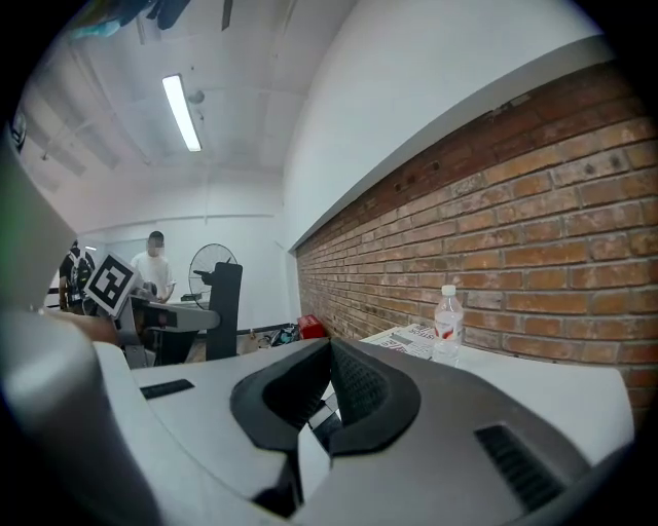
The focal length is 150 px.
Which is the far one, the surface at (311, 147) or the surface at (376, 161)? Tell me briefly.
=> My answer is the surface at (311, 147).
Give me the range from the camera to the surface at (338, 124). Tell me briefly.
=> 76.1 cm from the camera.
Give an estimate of the distance between the surface at (338, 124) and the surface at (311, 147). Tell me briefly.
=> Somewhere around 58.1 cm.
Tell me how much more distant the surface at (223, 201) is than the surface at (394, 175). Tell me briefly.
=> Close to 178.3 cm.
